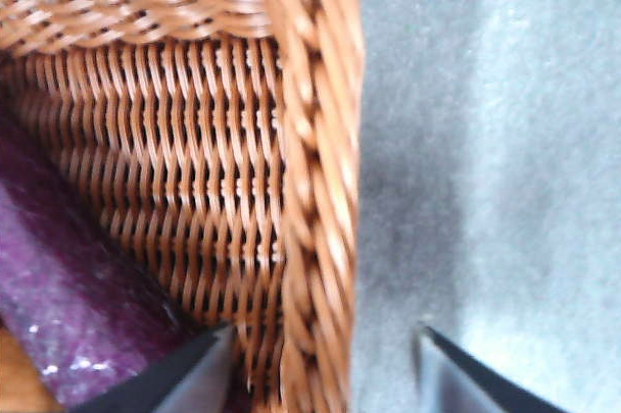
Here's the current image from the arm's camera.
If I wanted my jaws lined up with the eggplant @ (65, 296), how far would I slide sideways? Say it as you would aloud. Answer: Left: seven centimetres
